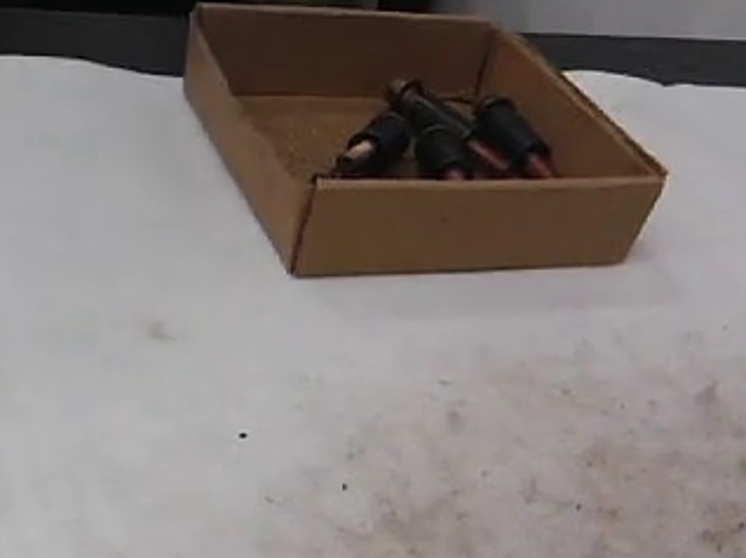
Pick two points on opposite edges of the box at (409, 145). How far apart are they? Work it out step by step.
Real size ≈ 18.0 cm
Edges: (211, 138), (650, 155)
Apparent size = √((650 − 211)² + (155 − 138)²) = 439 px
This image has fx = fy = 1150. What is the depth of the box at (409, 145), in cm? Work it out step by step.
Depth = focal length × real size ÷ apparent size = 1150 × 18.0 ÷ 439 = 47.2 cm
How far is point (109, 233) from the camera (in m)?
0.423
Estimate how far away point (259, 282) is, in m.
0.418
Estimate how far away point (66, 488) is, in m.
0.319
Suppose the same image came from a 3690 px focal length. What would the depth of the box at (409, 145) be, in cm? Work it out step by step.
Depth = focal length × real size ÷ apparent size = 3690 × 18.0 ÷ 439 = 151.3 cm
